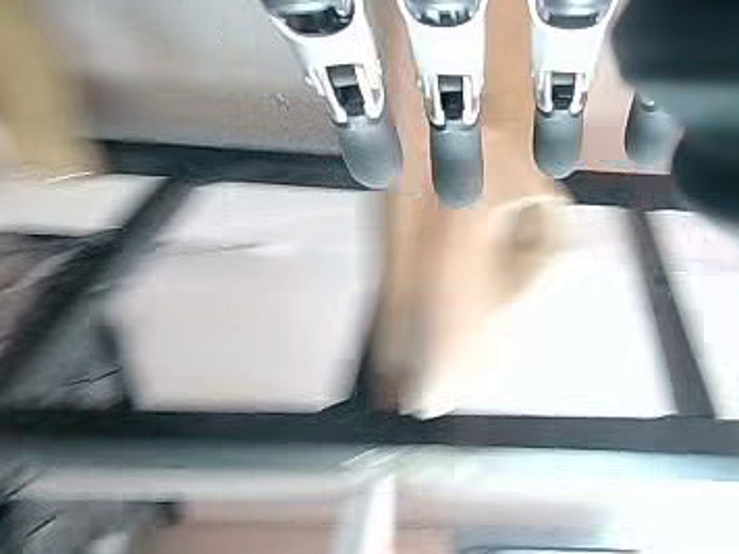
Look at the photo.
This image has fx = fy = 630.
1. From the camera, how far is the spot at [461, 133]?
approx. 136 millimeters
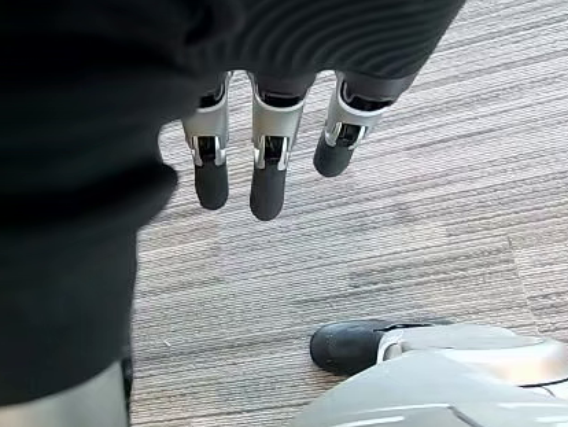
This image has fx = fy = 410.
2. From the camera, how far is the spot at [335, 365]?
approx. 525 millimeters
